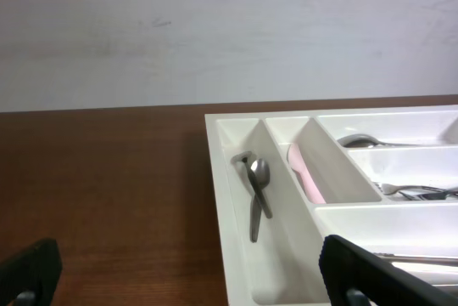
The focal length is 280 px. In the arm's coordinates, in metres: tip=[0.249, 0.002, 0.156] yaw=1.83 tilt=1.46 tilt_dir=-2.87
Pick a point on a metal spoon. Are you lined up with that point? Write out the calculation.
Metal spoon: pixel (358, 140)
Spot straight below the gripper: below the image
Error right in the image ≈ 0.265 m
Error up in the image ≈ 0.329 m
Image right, in the arm's axes = (cos(yaw), sin(yaw)) = (cos(1.83), sin(1.83)) = (-0.256, 0.967)
Image up, in the arm's axes = (-sin(yaw), cos(yaw)) = (-0.967, -0.256)
Move = error right · image right + error up · image up = 0.265 · (-0.256, 0.967) + 0.329 · (-0.967, -0.256) = (-0.386, 0.172) m
Target = tip + move = (0.249, 0.002) + (-0.386, 0.172) = (-0.137, 0.174) m
Distance to move = √((-0.386)² + 0.172²) = 0.423 m
Lined up (within 0.02 m)? 0.423 ≥ 0.02, so no
